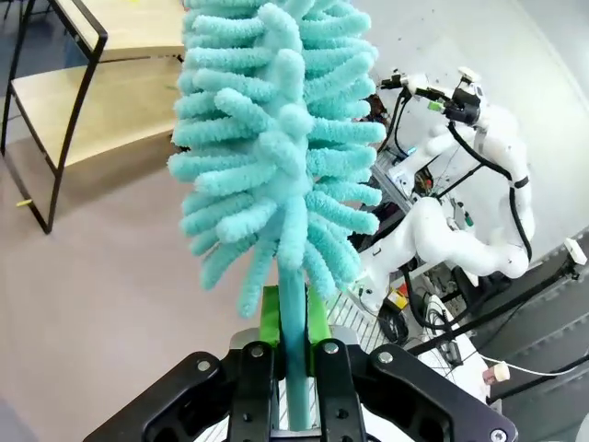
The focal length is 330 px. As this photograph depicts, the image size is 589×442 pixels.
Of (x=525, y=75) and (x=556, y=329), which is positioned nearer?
(x=556, y=329)

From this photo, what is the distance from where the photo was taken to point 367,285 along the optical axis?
3.657ft

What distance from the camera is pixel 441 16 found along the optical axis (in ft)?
9.099

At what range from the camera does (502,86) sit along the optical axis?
9.132 ft

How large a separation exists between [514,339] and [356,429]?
3.641 metres

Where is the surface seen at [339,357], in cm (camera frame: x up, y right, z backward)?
(-4.3, 1.4, -10.2)

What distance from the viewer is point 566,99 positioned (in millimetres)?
2480

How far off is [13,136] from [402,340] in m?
1.322

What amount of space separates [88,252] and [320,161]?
0.522 meters

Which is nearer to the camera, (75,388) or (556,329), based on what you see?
(75,388)

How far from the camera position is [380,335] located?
1.121 metres

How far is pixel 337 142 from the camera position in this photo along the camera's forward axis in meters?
0.105

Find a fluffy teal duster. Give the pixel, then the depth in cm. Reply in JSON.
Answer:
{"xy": [277, 137], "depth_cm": 9.1}

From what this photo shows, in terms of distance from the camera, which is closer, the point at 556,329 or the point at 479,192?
the point at 556,329

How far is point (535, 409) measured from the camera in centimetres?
187.4

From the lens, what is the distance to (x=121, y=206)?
57.1 centimetres

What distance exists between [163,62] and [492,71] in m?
3.400

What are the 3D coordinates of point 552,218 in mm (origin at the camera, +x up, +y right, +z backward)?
(82, 2917, -2998)
